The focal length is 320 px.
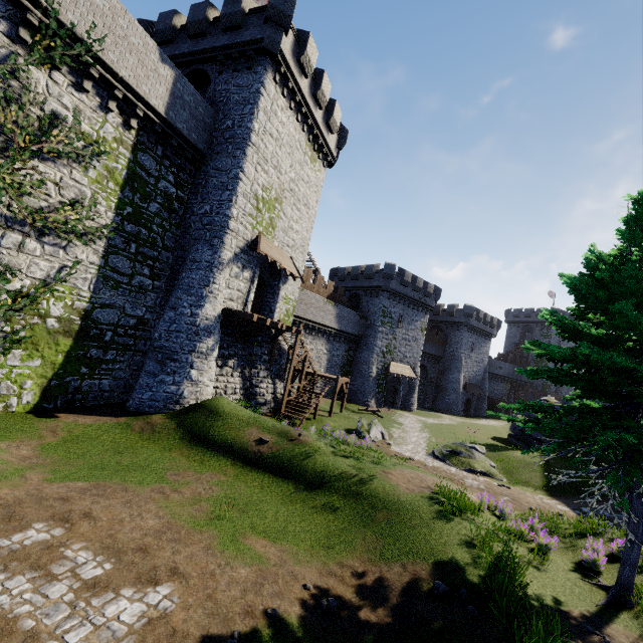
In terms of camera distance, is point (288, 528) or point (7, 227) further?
point (7, 227)

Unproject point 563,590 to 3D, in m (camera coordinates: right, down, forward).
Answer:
(6.15, 6.84, 8.18)

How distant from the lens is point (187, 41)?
19.3 m

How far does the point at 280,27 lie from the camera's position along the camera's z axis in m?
17.2

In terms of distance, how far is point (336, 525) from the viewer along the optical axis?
386 inches

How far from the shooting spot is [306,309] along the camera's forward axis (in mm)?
30188

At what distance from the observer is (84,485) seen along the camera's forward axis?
898cm

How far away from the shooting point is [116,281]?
14.9 meters

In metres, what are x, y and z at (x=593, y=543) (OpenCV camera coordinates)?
(8.54, 6.96, 10.10)

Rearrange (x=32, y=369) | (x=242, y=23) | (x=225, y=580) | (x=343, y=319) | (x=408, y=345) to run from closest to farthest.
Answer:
1. (x=225, y=580)
2. (x=32, y=369)
3. (x=242, y=23)
4. (x=343, y=319)
5. (x=408, y=345)

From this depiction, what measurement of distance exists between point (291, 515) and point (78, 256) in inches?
512

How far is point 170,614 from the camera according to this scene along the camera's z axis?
216 inches

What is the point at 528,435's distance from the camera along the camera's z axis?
107 ft

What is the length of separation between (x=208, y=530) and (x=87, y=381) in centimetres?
1006

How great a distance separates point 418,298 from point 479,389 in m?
23.1

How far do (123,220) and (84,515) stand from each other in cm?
1215

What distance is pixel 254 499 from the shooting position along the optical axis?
34.8 ft

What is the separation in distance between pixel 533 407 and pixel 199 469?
11.3 m

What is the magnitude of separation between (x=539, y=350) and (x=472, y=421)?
41715mm

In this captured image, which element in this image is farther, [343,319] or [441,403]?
[441,403]

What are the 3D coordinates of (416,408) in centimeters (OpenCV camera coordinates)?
(1391, 1273, 4709)

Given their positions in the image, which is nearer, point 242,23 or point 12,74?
point 12,74

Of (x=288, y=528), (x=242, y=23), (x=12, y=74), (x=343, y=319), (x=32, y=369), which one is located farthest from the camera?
(x=343, y=319)
